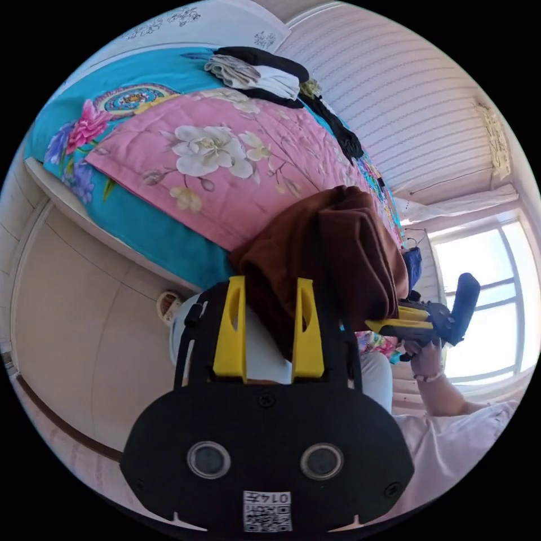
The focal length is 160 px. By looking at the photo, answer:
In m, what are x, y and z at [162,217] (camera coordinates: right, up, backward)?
(-0.142, 0.075, -0.166)

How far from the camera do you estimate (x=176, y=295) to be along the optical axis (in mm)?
609

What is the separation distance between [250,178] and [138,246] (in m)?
0.196

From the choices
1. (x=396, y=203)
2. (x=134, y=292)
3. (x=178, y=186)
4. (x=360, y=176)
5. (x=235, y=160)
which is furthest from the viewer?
(x=396, y=203)

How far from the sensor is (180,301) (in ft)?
1.962

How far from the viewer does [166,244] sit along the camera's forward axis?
18.7cm

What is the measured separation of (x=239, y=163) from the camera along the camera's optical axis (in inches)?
8.13

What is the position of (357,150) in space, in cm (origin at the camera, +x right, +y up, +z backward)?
(58.8, 87.6, -81.0)

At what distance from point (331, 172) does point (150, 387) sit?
3.658 feet

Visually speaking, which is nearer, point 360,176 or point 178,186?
point 178,186

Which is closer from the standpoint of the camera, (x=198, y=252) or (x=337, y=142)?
(x=198, y=252)

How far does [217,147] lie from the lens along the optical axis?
184 mm

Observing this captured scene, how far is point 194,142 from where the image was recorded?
6.50 inches

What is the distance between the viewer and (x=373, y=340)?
50.0cm

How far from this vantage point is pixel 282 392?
0.158ft

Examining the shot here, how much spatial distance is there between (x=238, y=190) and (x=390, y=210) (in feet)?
5.297

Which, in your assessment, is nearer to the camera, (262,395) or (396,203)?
(262,395)

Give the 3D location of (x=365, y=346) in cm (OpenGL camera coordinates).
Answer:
(35.9, -27.5, -52.0)

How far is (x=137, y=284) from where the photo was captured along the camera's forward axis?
1.739ft

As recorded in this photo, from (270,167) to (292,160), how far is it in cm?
9.3

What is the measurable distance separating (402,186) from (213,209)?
2.640 metres

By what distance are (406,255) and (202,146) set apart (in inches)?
42.46

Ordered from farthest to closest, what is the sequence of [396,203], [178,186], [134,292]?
[396,203] → [134,292] → [178,186]
